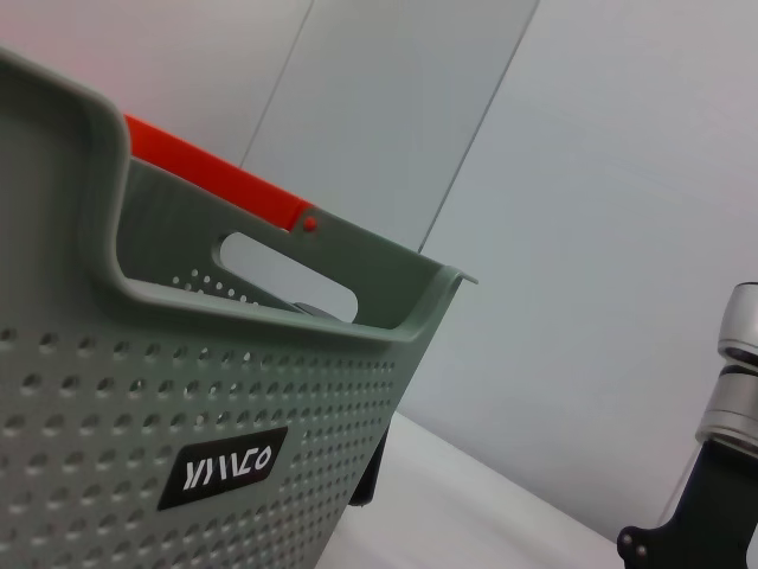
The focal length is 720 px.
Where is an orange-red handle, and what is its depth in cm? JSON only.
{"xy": [156, 147], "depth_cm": 46.4}
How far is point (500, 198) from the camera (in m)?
0.88
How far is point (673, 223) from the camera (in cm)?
79.8
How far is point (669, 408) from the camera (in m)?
0.78
